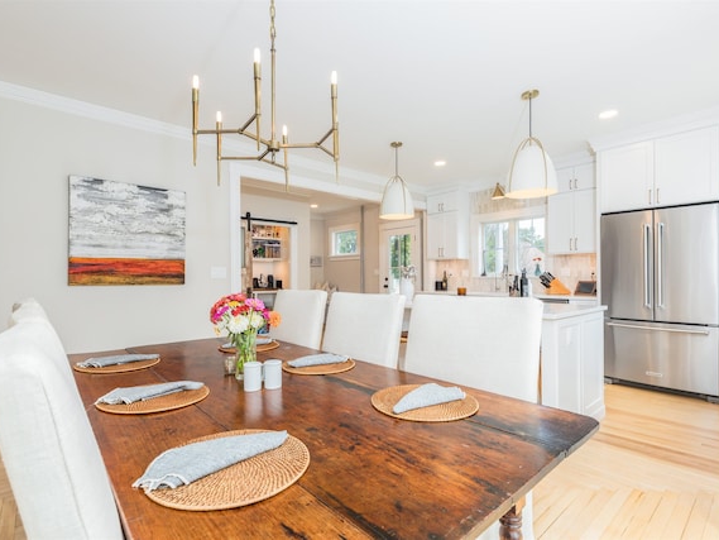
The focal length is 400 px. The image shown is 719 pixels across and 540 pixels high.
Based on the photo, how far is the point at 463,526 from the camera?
24.9 inches

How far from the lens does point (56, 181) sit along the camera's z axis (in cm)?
293

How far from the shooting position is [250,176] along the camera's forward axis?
3.96m

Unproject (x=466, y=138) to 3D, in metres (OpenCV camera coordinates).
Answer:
(1.06, -1.31, 3.99)

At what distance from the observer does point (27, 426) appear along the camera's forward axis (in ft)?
1.35

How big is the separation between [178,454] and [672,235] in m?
4.26

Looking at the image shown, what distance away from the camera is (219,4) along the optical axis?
1972 mm

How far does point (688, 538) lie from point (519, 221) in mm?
4212

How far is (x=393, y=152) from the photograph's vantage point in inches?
172

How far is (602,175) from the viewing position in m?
4.11

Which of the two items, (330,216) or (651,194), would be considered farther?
(330,216)

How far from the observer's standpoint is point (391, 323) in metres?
1.96

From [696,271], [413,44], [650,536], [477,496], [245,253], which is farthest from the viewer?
[245,253]

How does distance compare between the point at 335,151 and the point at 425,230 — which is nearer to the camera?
the point at 335,151

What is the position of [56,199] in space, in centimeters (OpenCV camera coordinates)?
(-229, -53, 293)

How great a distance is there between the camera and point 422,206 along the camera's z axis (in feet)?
19.8

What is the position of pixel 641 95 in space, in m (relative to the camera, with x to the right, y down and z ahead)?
(2.16, -1.34, 3.13)

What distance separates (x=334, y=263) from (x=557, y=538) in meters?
6.83

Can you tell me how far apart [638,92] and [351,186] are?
2966mm

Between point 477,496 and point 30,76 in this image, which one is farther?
point 30,76

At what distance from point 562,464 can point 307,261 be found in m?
4.88

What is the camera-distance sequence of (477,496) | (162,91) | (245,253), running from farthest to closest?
(245,253), (162,91), (477,496)

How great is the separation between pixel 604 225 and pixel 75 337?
4.84 m
